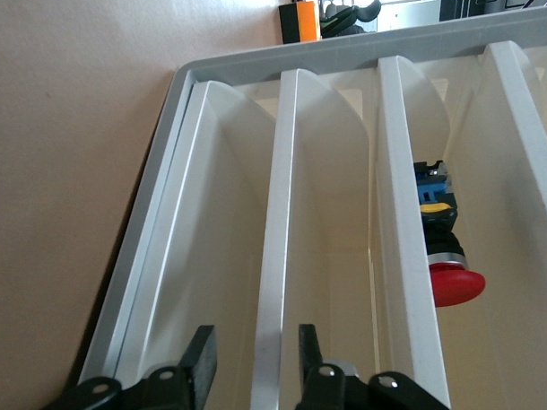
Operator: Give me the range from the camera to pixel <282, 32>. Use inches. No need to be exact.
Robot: approximately 26 inches
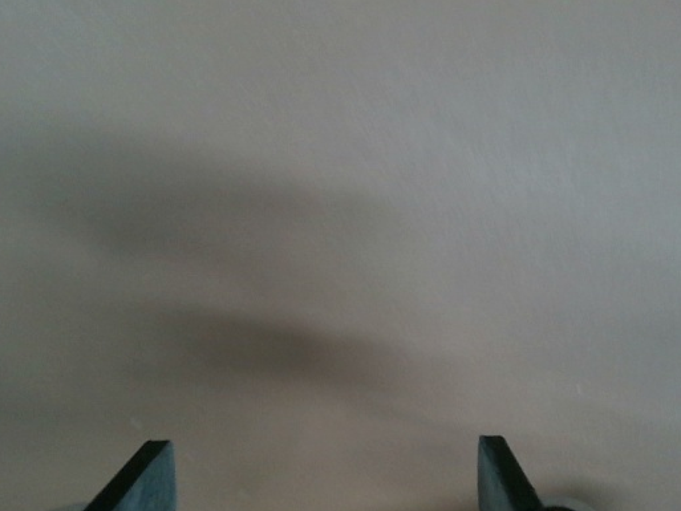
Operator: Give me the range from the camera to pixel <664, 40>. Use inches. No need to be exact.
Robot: approximately 9 inches
